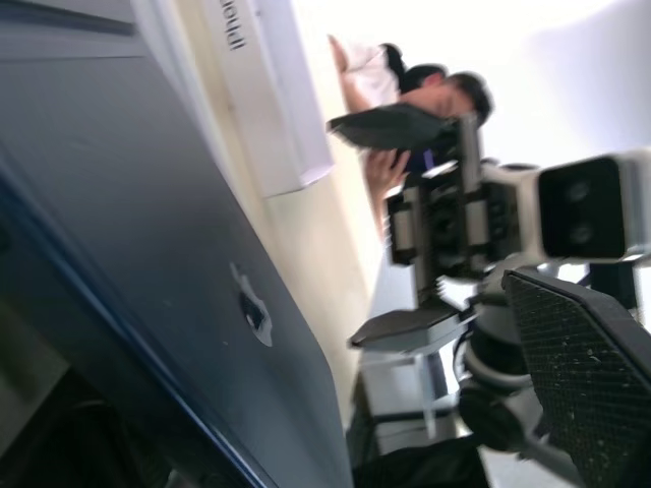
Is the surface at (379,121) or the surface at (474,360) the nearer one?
the surface at (379,121)
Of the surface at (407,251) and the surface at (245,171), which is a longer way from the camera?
the surface at (245,171)
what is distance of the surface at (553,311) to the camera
7.9 centimetres
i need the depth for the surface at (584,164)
15.5 centimetres
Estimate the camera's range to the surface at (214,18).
24.7 centimetres
